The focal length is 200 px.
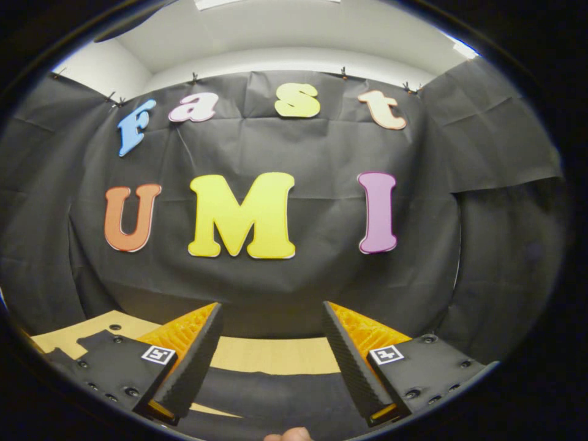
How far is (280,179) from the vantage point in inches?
25.82

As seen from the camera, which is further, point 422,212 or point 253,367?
point 422,212

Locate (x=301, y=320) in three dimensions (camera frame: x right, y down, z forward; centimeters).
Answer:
(3.5, 38.9, 60.7)

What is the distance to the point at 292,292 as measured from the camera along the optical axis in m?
0.60

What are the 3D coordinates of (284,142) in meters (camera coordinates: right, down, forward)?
(-0.029, -0.331, 0.688)

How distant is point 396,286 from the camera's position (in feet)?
2.14

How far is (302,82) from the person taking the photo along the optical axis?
2.548 feet

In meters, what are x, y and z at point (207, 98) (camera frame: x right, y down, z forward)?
(-0.374, -0.644, 0.686)

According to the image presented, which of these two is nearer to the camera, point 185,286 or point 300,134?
point 185,286

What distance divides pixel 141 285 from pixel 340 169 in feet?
2.89

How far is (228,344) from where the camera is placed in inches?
20.97

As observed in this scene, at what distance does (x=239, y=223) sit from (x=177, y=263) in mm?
268

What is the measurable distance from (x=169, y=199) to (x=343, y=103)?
895 millimetres

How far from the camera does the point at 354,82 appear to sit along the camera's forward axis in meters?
0.81

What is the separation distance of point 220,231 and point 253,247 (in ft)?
0.40

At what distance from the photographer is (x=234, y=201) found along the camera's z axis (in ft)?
2.07

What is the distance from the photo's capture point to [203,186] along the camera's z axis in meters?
0.62

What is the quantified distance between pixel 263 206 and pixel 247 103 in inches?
21.05

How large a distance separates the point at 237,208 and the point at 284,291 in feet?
1.14

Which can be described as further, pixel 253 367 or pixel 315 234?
pixel 315 234

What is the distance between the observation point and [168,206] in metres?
0.59
